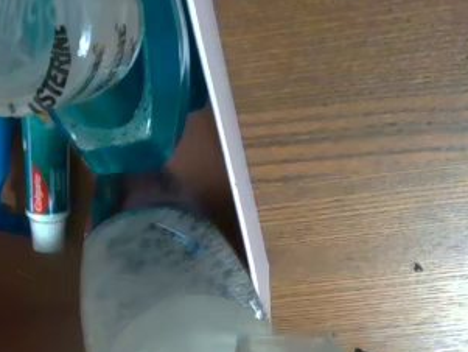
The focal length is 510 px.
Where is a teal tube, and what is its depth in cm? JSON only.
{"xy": [45, 144], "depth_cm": 24.3}
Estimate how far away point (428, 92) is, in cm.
24.4
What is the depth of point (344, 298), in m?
0.28
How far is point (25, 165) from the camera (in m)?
0.25
